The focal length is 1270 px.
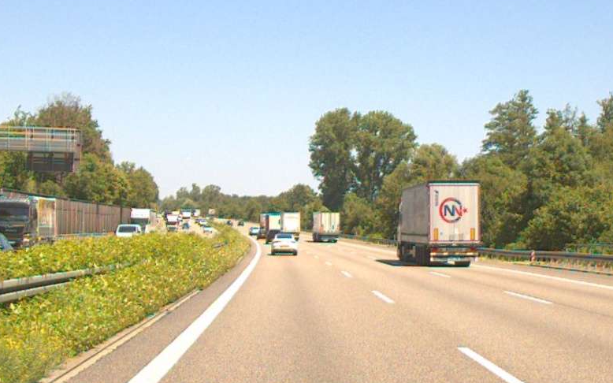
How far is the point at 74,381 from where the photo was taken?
13.3 metres

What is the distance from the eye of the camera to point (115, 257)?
29.2 metres

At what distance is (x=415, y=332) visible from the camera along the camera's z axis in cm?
1991

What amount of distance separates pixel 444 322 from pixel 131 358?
26.2 ft

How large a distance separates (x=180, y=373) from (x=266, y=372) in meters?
0.95

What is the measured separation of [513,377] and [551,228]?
216 feet

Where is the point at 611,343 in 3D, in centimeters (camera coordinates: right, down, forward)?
(432, 205, 1788)

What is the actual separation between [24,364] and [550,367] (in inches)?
238

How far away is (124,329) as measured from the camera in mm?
20244

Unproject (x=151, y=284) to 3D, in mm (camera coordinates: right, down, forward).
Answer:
(-3162, 1816, 26077)

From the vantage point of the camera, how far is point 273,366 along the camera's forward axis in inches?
579

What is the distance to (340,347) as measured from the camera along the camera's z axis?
17.4m

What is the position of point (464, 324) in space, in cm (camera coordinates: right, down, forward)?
(273, 218, 2185)

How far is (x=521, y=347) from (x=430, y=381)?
14.5ft

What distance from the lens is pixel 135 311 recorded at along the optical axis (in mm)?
21754

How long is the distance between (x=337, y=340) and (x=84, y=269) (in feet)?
24.7

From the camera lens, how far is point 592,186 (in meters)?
79.3

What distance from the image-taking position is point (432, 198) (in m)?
60.8
